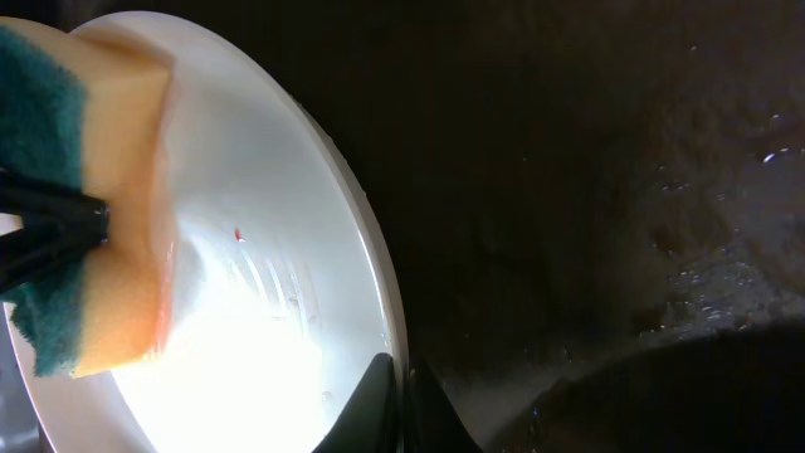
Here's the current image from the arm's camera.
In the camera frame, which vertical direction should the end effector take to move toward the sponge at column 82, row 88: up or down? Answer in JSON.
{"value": "up"}
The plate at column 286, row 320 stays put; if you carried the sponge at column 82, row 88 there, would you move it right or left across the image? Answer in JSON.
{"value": "right"}
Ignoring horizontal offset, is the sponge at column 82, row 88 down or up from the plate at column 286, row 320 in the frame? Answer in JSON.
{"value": "up"}
